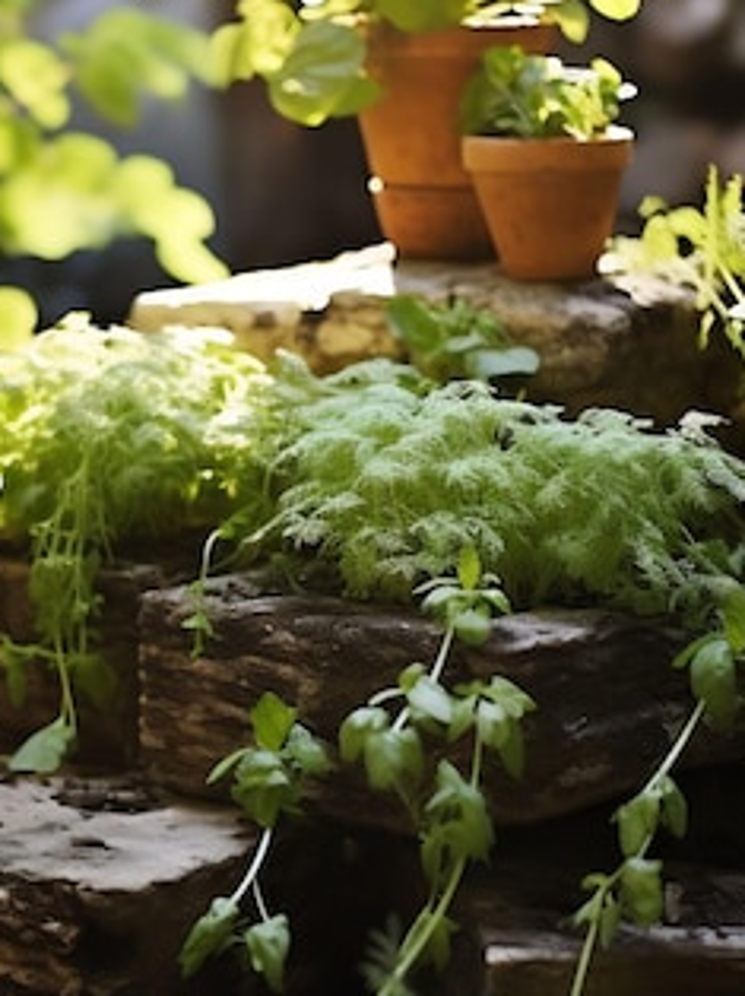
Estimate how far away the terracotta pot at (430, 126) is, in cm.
319.9
